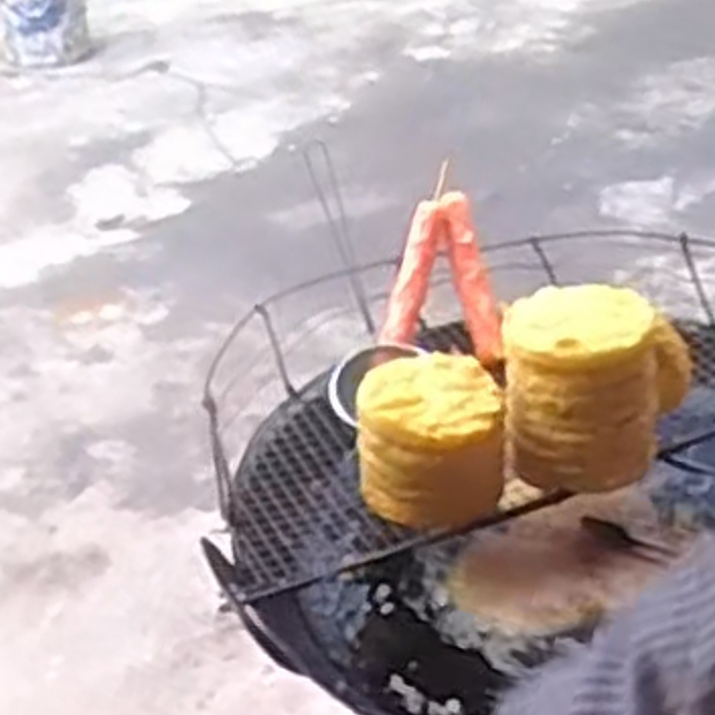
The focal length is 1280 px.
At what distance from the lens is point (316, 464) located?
1.045 meters

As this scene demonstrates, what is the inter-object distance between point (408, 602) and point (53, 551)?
3.496 feet

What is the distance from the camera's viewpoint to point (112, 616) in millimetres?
1777

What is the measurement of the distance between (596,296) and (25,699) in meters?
1.001

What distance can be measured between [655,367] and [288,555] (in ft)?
1.032

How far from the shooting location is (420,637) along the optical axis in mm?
927

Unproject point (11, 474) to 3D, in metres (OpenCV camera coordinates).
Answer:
(-0.578, 0.197, 2.120)

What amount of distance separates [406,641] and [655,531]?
0.761ft

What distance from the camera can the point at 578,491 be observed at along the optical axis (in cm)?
97.7

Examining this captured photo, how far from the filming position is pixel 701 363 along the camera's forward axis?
3.797 ft

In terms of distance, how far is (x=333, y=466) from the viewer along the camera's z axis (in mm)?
1048

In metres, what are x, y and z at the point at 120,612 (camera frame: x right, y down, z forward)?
(-0.332, 0.357, 1.782)

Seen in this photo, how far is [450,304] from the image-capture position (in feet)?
3.877

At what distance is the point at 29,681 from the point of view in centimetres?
166.3

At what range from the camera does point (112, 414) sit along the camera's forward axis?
2.309m

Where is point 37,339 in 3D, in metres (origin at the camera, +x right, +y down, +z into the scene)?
(-0.648, -0.036, 2.572)

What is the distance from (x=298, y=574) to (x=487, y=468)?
6.16 inches

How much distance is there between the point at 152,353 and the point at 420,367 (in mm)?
1593
